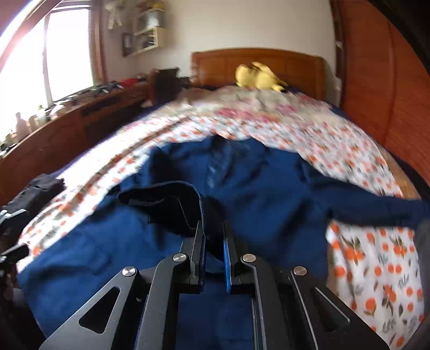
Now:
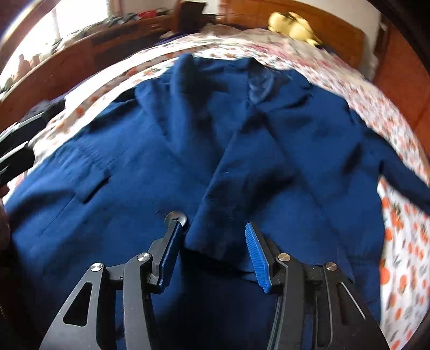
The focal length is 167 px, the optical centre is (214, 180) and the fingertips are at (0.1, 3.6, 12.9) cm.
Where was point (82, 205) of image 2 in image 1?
[94, 276]
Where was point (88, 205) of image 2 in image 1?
[98, 277]
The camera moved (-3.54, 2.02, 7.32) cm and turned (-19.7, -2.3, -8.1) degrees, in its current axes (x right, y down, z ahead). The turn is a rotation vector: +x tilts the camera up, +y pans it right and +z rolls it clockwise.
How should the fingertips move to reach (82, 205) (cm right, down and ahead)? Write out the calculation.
In image 1: (94, 276)
Lens distortion: too large to triangulate
Depth ≈ 11.3 cm
Right of the camera ≈ -11.8 cm
Down from the camera ≈ 2.2 cm
From the fingertips = (right, down, depth) - fingertips = (-11.8, 2.2, 11.3) - (0.1, 3.6, 12.9) = (-11.9, -1.4, -1.6) cm
Between the fingers? no
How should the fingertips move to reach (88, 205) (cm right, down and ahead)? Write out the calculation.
In image 1: (98, 277)
Lens distortion: too large to triangulate
Depth ≈ 11.4 cm
Right of the camera ≈ -11.1 cm
Down from the camera ≈ 2.2 cm
From the fingertips = (right, down, depth) - fingertips = (-11.1, 2.2, 11.4) - (0.1, 3.6, 12.9) = (-11.2, -1.4, -1.5) cm
Between the fingers? no
